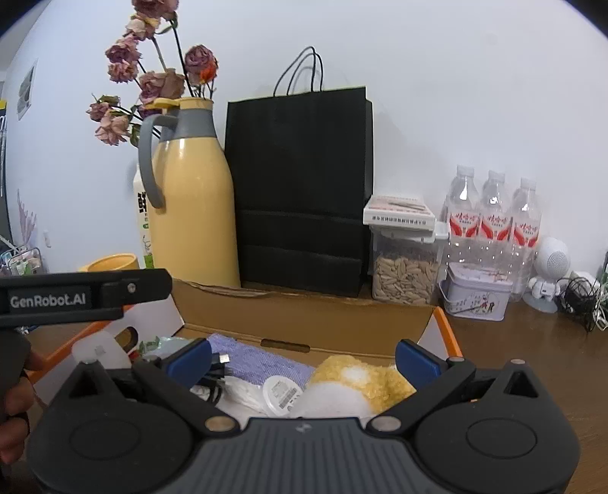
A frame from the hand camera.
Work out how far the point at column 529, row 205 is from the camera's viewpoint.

364 mm, roughly.

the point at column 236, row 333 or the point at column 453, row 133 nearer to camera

The closer one is the point at column 236, row 333.

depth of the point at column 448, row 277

399 mm from the camera.

